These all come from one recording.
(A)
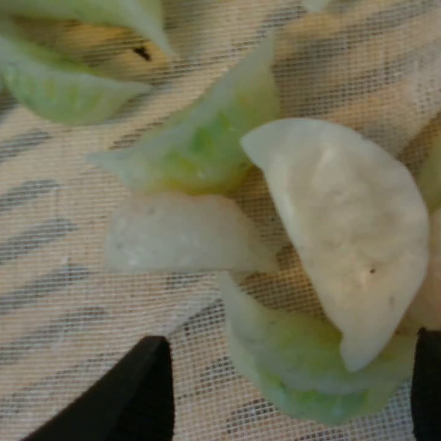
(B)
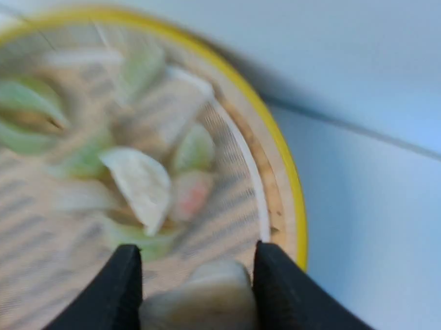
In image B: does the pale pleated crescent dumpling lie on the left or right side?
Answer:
left
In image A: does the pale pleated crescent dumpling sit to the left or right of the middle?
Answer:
right
